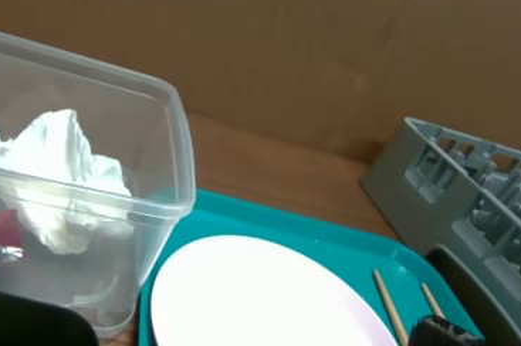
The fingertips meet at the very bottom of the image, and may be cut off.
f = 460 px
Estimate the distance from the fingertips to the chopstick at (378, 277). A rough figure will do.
About 15in
